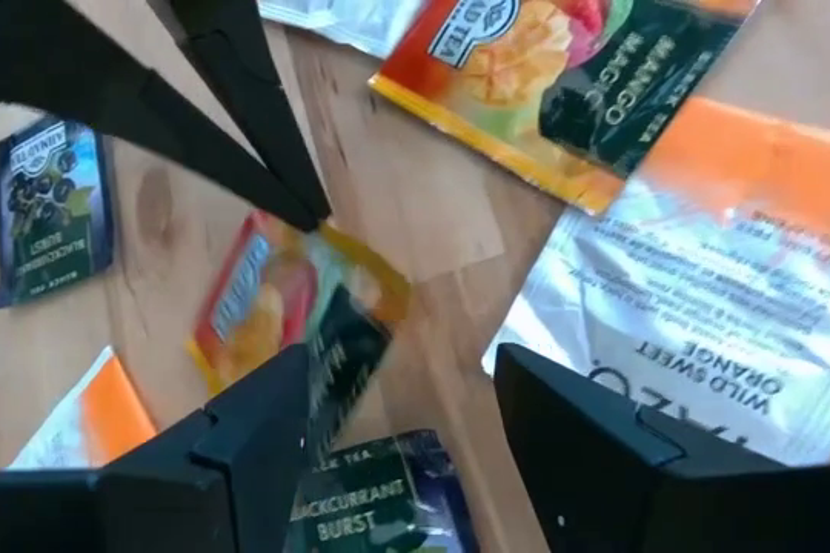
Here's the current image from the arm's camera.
<question>the move, not forward, that aims the claw at the dark blackcurrant sachet located at x=45, y=208?</question>
<answer>Left: 5.4 inches and up: 0.5 inches.</answer>
<question>In gripper-forward terms, how far away is the dark blackcurrant sachet located at x=45, y=208 from the tips?</question>
<answer>3.8 inches.</answer>
